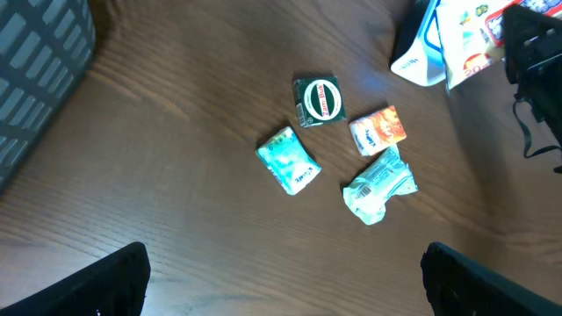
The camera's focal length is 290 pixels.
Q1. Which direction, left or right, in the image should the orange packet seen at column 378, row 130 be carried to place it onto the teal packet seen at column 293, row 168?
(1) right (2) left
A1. (2) left

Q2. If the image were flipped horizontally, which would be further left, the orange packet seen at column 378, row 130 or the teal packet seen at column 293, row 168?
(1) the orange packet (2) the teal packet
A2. (1) the orange packet

